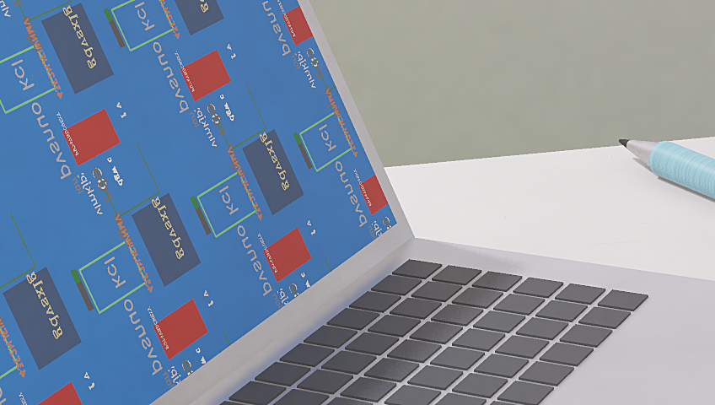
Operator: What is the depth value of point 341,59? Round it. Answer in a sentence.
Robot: The distance from the camera to point 341,59 is 3.62 m.
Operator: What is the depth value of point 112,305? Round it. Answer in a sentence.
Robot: The distance from the camera to point 112,305 is 0.85 m.
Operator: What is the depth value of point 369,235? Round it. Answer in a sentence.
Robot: The distance from the camera to point 369,235 is 0.99 m.
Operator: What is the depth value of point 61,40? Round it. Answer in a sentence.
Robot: The distance from the camera to point 61,40 is 0.87 m.
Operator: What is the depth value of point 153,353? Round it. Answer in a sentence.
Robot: The distance from the camera to point 153,353 is 0.86 m.
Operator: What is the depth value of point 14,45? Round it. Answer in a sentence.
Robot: The distance from the camera to point 14,45 is 0.84 m.
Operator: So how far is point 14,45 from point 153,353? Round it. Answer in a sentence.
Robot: Point 14,45 and point 153,353 are 0.13 m apart.
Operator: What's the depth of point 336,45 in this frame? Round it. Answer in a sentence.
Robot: Seen from the camera, point 336,45 lies at a depth of 3.62 m.
